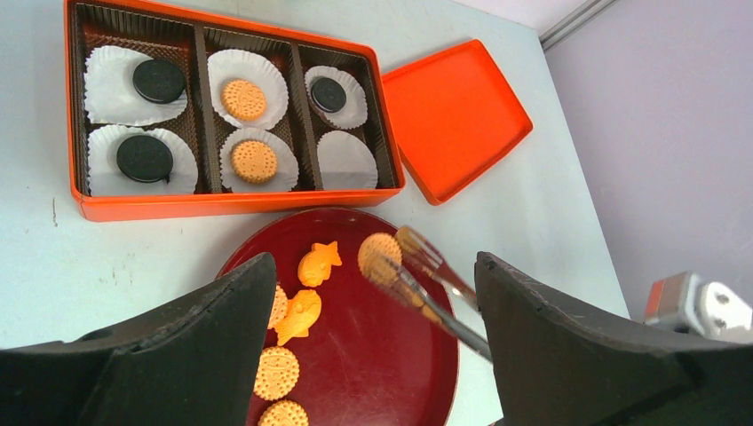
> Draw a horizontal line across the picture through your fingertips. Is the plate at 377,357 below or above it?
Below
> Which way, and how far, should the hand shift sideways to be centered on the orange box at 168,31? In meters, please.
0.215 metres to the left
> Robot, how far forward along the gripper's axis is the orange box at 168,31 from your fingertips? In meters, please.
0.315 metres
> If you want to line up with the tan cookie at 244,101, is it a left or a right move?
Left
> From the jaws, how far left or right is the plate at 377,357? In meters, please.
0.001 metres to the right
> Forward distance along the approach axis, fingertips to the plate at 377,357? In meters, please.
0.070 metres
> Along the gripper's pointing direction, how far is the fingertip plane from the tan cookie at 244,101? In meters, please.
0.286 metres
